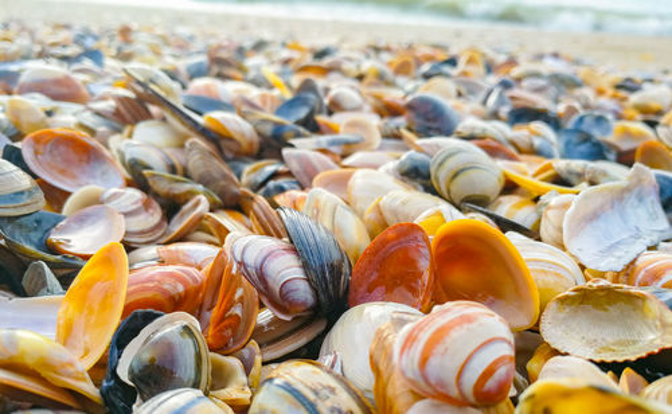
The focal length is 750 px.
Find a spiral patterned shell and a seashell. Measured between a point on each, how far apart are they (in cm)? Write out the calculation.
Spiral patterned shell: at (458, 354), depth ~ 13.1 cm
Seashell: at (98, 317), depth ~ 15.8 cm
Gap across the image ~ 7.2 cm
Depth gap = 15.8 - 13.1 = 2.7 cm
Total distance = sqrt(gap across the image**2 + depth gap**2) = sqrt(7.2**2 + 2.7**2) = 7.7 cm
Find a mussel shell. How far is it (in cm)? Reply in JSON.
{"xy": [320, 260], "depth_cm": 17.0}
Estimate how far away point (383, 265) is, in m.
0.175
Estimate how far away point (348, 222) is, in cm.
19.7
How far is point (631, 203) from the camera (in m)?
0.210
